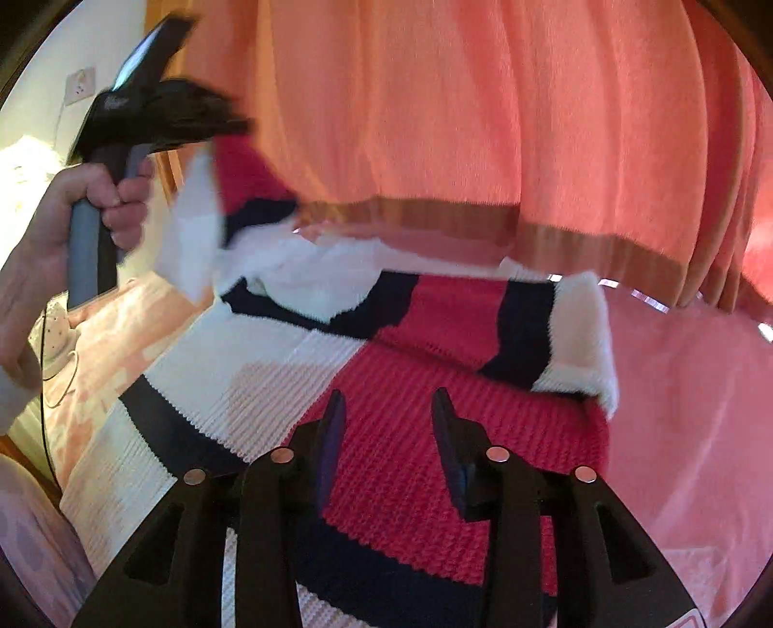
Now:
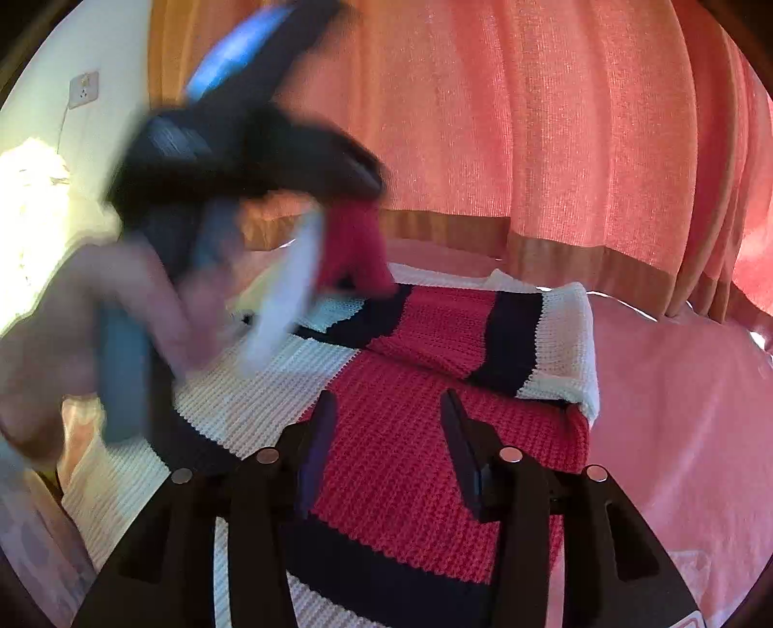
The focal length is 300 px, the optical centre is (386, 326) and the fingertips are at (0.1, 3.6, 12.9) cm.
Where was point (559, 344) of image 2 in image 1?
[574, 335]
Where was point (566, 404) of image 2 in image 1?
[584, 397]
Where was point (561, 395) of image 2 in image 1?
[579, 388]
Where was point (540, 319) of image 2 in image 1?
[553, 309]
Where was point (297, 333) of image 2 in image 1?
[300, 324]
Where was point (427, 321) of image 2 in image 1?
[436, 311]
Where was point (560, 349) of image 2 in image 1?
[575, 340]
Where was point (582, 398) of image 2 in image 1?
[601, 390]
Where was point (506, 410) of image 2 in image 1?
[522, 403]
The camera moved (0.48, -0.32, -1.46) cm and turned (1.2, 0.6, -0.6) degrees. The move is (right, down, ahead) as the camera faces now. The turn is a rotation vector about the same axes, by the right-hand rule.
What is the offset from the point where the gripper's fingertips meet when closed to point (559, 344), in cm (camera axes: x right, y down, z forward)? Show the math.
Same point in image 1: (574, 335)
Lens distortion: too large to triangulate
Depth by eye ≈ 26.4 cm
Right of the camera ≈ 17.3 cm
Down from the camera ≈ 1.8 cm
Offset = (right, down, depth) - fingertips = (17.3, 1.8, 26.4) - (0.1, 3.6, 12.9) = (17.2, -1.8, 13.5) cm
Between the fingers? no
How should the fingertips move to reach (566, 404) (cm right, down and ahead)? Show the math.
Same point in image 1: (584, 397)
Lens distortion: too large to triangulate
Depth by eye ≈ 21.7 cm
Right of the camera ≈ 15.4 cm
Down from the camera ≈ 6.7 cm
Offset = (right, down, depth) - fingertips = (15.4, 6.7, 21.7) - (0.1, 3.6, 12.9) = (15.3, 3.1, 8.8) cm
Between the fingers? no
